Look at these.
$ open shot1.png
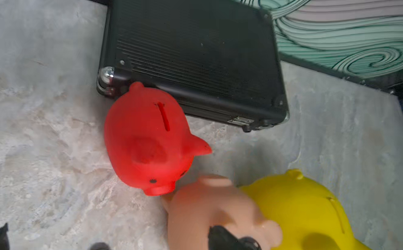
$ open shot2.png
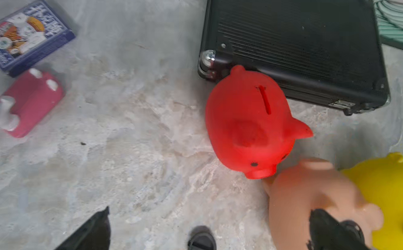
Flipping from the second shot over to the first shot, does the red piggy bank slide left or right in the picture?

left

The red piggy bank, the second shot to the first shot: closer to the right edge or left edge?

left edge

